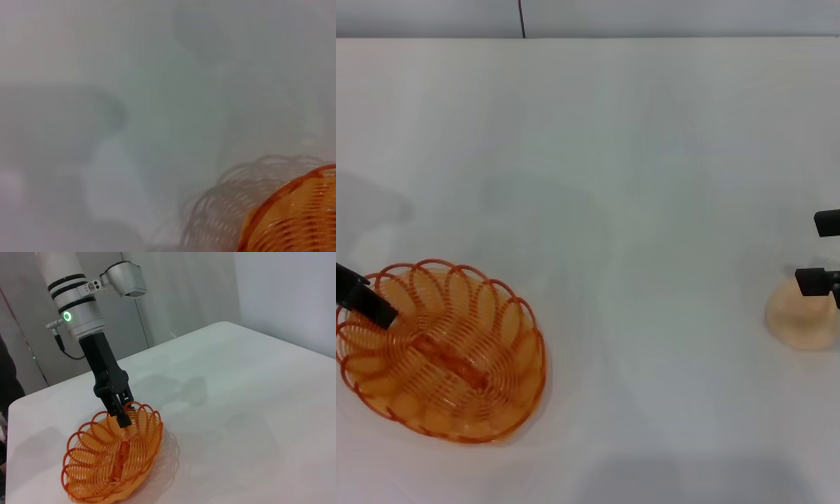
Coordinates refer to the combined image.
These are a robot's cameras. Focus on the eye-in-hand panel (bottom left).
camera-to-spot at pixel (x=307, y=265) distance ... 0.62 m.
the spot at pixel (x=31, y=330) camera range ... 1.93 m.
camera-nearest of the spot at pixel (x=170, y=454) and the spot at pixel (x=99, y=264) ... The spot at pixel (x=170, y=454).
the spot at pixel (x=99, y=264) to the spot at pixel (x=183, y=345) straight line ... 1.29 m.
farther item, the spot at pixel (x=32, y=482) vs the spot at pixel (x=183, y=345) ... The spot at pixel (x=183, y=345).
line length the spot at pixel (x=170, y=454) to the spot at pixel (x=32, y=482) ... 0.21 m.
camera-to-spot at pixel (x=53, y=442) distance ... 0.57 m.
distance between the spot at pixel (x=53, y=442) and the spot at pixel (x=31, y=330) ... 1.56 m.
